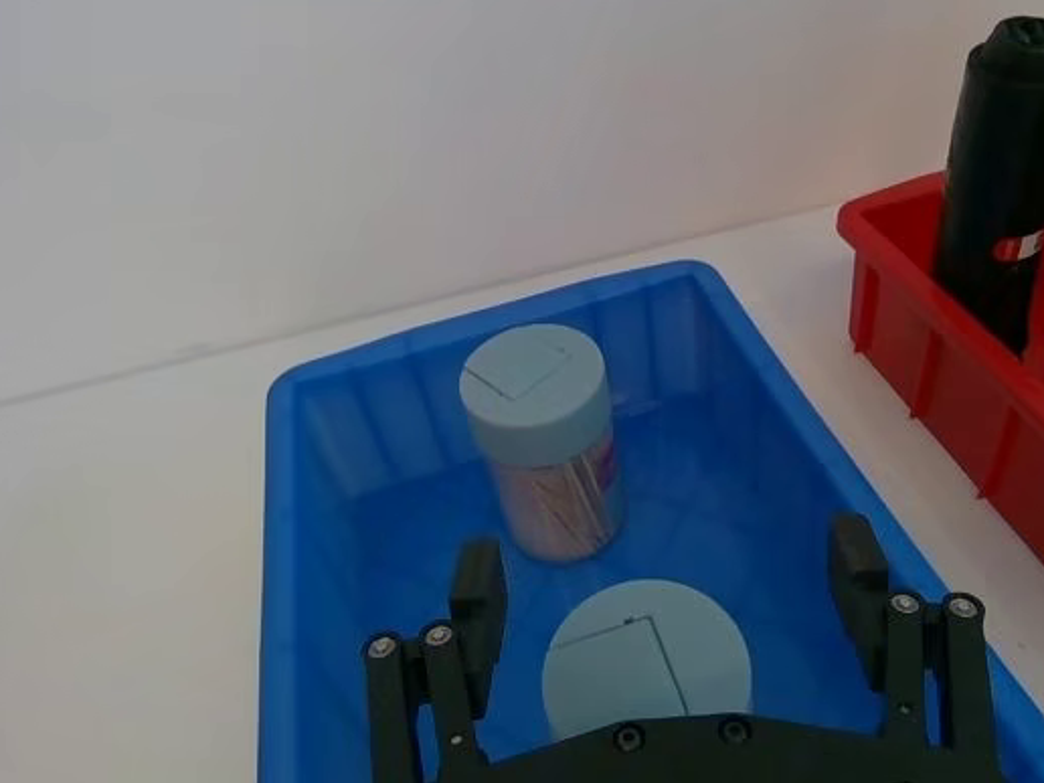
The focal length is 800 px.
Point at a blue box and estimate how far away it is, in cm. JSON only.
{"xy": [739, 478], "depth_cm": 32.2}
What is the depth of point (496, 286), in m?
0.452
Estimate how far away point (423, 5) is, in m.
0.349
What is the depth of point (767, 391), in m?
0.274
